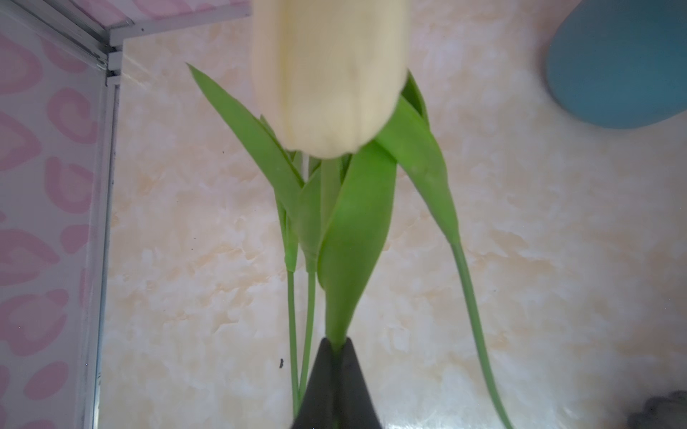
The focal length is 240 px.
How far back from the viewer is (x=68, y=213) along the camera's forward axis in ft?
0.944

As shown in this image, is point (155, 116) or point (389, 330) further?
point (155, 116)

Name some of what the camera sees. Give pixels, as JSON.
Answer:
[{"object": "cream tulip", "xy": [326, 74]}]

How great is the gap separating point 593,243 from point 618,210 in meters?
0.030

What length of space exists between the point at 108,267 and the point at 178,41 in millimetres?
238

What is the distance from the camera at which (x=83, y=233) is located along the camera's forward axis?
0.989ft

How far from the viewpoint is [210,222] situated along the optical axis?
0.235 m

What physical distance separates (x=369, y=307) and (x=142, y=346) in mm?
223

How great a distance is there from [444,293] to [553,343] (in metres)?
0.082

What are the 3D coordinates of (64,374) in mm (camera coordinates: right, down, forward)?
(-314, 175, 279)

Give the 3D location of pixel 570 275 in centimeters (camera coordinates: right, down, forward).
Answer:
(18.0, 4.3, 18.2)

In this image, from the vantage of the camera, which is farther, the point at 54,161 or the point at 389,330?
the point at 54,161

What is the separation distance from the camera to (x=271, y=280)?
0.219 m

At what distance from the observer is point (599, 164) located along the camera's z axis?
18.6cm

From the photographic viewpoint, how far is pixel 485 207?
19.6cm

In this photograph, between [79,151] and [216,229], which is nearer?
[216,229]

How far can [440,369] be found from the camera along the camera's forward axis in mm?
190

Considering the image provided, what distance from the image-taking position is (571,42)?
0.538 feet
